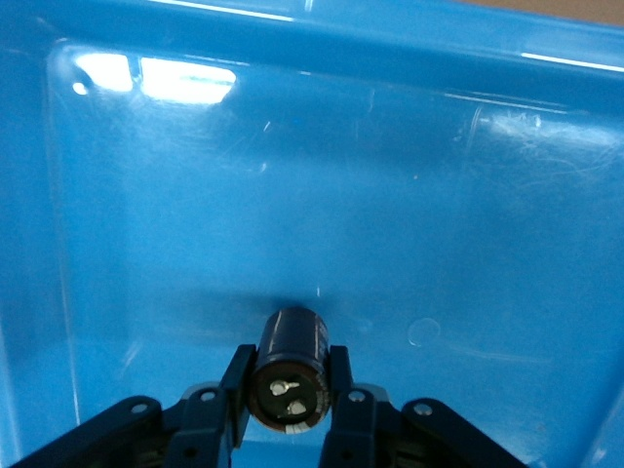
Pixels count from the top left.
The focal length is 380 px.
**Question:** Let's figure out how wide the capacitor seen at column 290, row 363 is. Report lengths in metres.
**Answer:** 0.025 m

**Question:** What's the z-distance of the capacitor seen at column 290, row 363 from the camera?
A. 0.088 m B. 0.124 m C. 0.045 m D. 0.063 m
**Answer:** B. 0.124 m

